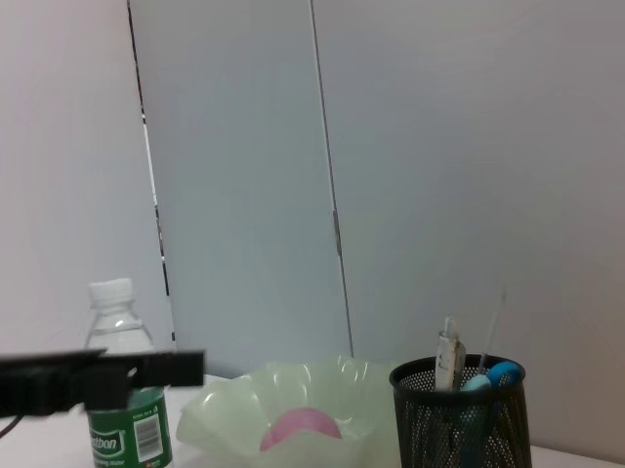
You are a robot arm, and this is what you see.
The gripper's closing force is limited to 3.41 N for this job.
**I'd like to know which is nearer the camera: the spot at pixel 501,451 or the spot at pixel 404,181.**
The spot at pixel 501,451.

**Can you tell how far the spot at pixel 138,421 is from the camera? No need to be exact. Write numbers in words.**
Forty-five centimetres.

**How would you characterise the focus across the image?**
The dark part at the left edge is blurred, whereas the objects behind it are reasonably clear.

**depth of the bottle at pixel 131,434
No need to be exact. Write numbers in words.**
Forty-five centimetres.

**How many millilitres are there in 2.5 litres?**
2,500 millilitres

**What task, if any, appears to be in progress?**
No specific task is evident, although a dark part, possibly of the gripper, is in front of the bottle.

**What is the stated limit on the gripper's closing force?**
The closing force is limited to 3.41 N.

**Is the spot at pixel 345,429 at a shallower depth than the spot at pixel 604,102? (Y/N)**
N.

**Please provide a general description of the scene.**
A plastic bottle with a white cap and a green label, a pale green bowl with a wavy rim, and a black mesh holder containing pens and other slender items stand in a row. A pink rounded object is visible at the bowl. Plain pale panels form the background, and a dark, blurred part extends in from the left edge.

